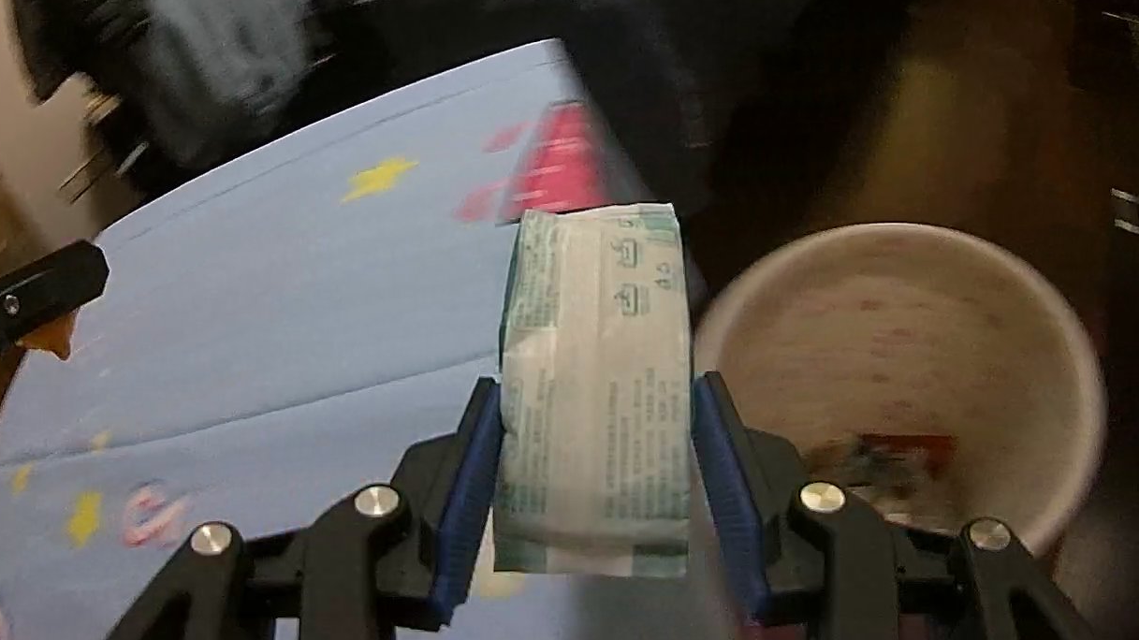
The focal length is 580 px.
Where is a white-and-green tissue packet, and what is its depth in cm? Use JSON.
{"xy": [596, 382], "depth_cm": 11.4}
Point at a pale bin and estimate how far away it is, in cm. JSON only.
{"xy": [900, 372], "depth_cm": 38.5}
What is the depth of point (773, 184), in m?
0.996
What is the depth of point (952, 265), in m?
0.304
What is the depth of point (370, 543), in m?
0.065
